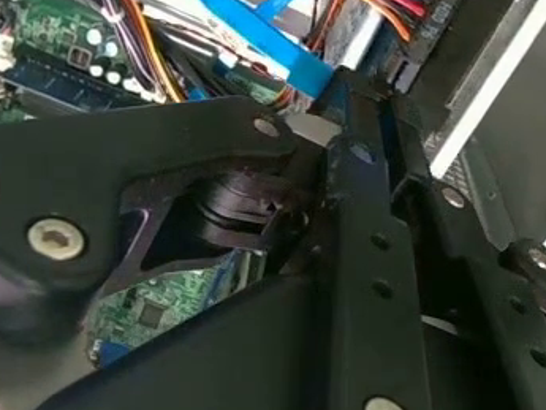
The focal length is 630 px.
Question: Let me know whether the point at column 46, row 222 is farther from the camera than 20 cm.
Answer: No

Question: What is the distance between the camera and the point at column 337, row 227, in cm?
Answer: 9.0 cm

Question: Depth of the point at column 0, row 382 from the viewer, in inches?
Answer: 2.6 in

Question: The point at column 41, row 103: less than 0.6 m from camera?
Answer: Yes

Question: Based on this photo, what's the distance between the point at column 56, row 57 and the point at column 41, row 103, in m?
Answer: 0.025 m

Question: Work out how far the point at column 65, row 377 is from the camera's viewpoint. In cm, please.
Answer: 7.0 cm

